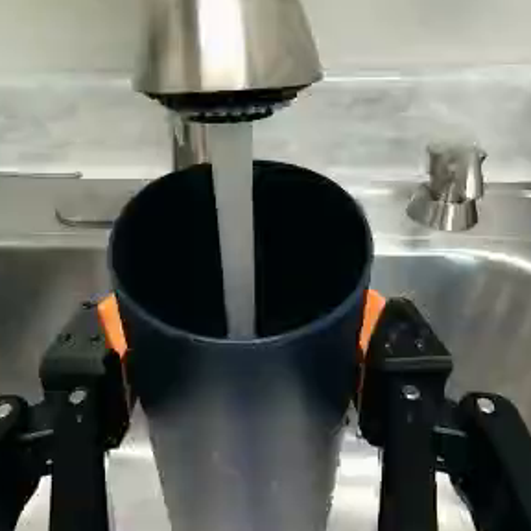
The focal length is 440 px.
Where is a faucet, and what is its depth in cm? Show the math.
Location: (447, 200)
Opposite edges: (439, 230), (457, 145)
Size in pixels = √((457 - 439)² + (230 - 145)²) = 87 px
Actual size ≈ 6.6 cm
Distance = focal length × actual size / size in pixels = 440 × 6.6 / 87 = 33.4 cm
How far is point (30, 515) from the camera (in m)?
0.351
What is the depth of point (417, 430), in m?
0.112
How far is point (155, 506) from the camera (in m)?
0.361
